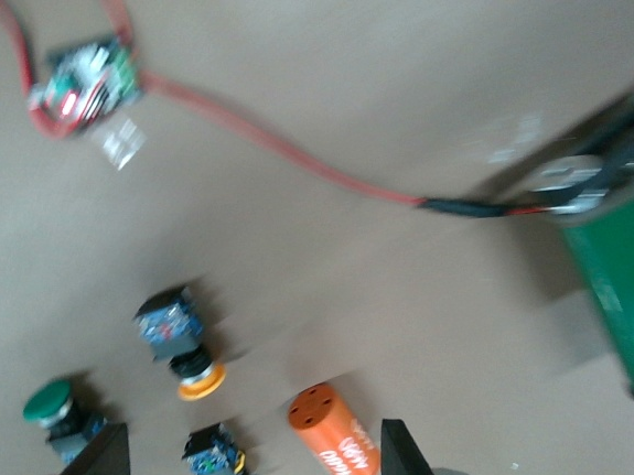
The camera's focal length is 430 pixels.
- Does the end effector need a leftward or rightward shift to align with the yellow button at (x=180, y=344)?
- left
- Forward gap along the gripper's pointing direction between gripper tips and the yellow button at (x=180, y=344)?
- Around 140 millimeters to go.
